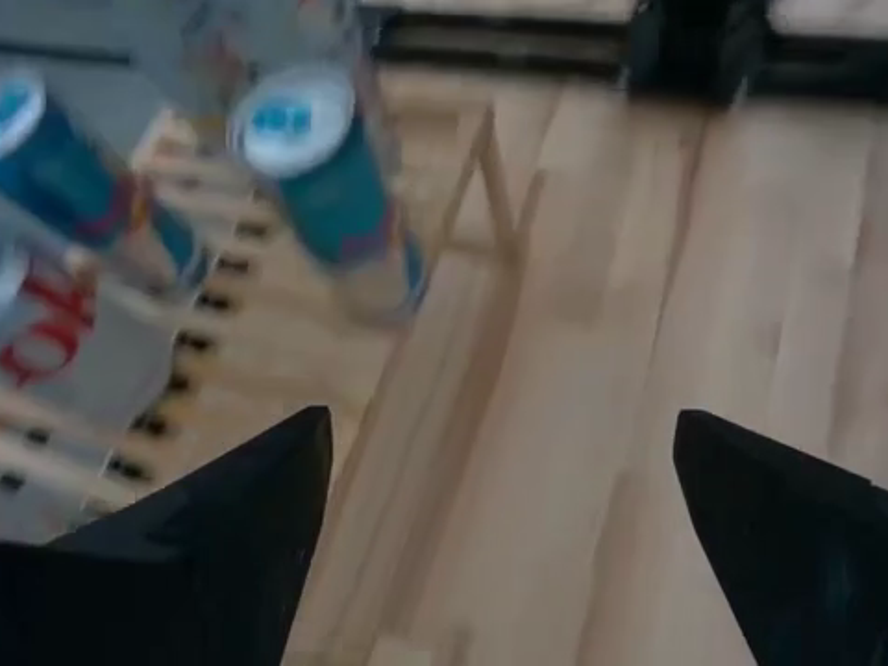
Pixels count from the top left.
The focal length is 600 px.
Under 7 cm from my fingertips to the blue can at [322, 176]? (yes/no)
No
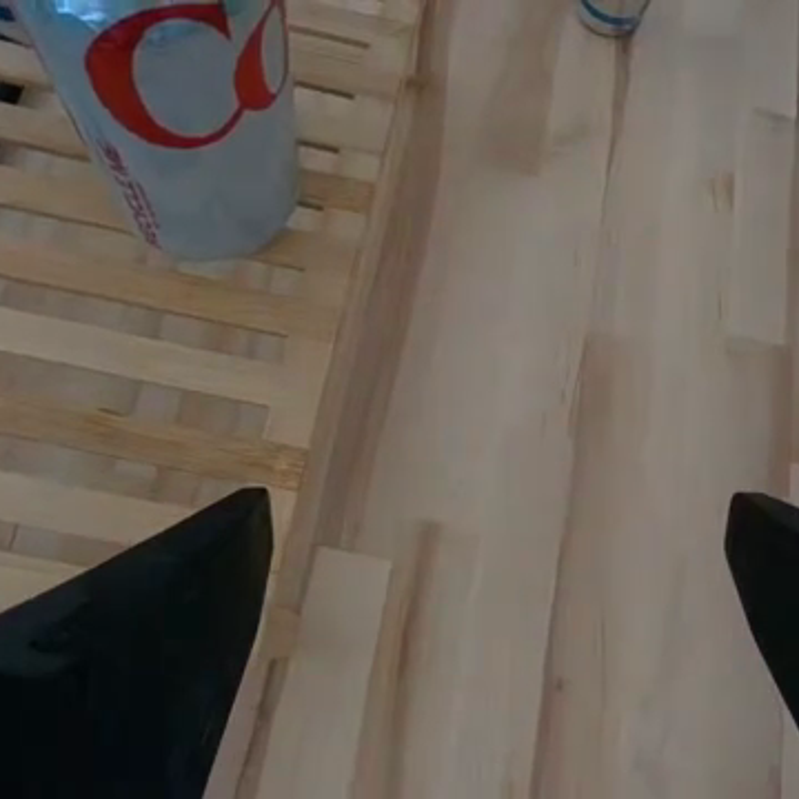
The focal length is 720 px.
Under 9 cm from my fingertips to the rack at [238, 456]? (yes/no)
No
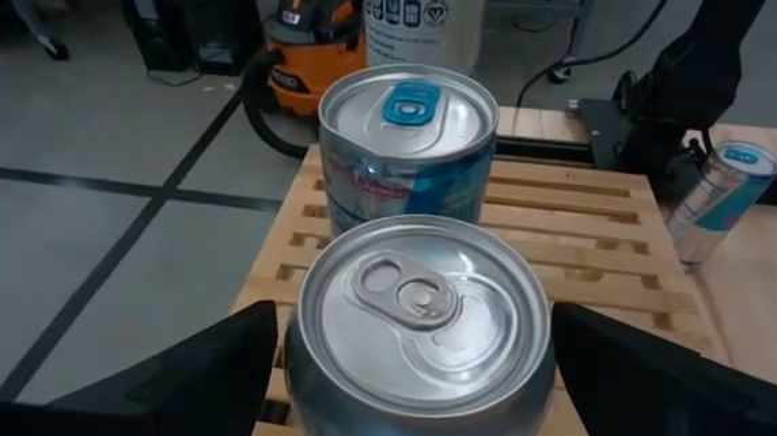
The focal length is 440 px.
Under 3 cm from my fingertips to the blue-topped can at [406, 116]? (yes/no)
No
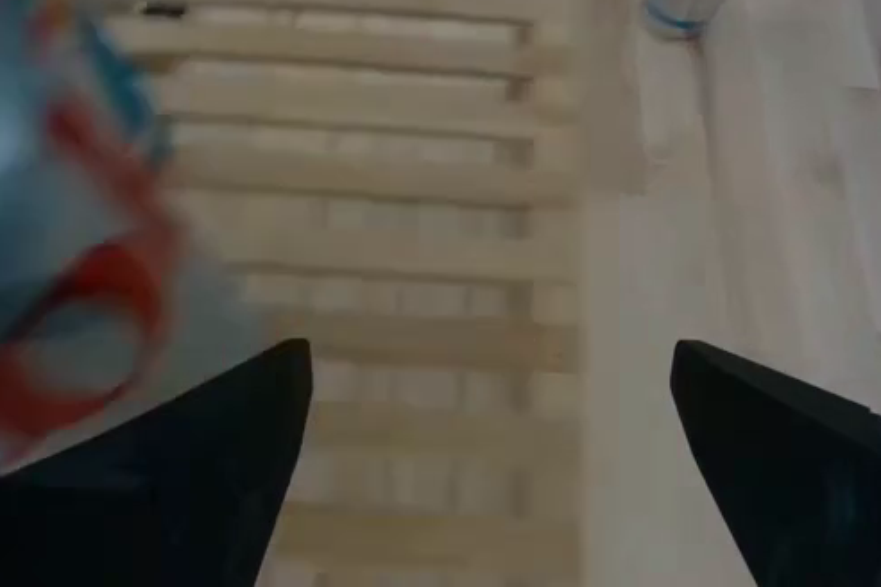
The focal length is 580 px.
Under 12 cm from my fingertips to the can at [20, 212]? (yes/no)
Yes
